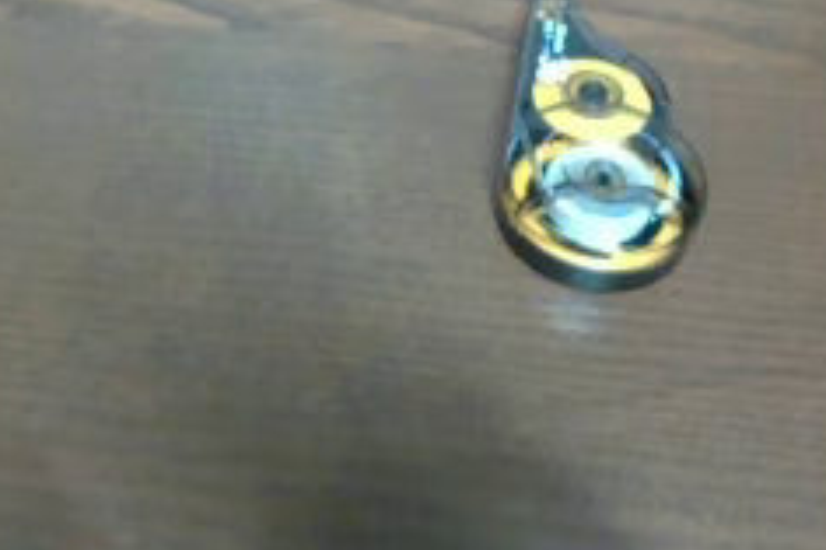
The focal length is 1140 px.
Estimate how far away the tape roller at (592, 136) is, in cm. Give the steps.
Real size ~ 4.3 cm
Endpoints: (511, 121), (693, 156)
Size in the image = sqrt((693 - 511)**2 + (156 - 121)**2) = 185 px
Depth = focal length * real size / size in the image = 1140 * 4.3 / 185 = 26.5 cm
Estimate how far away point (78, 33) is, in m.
0.301
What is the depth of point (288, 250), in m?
0.259
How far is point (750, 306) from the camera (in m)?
0.254
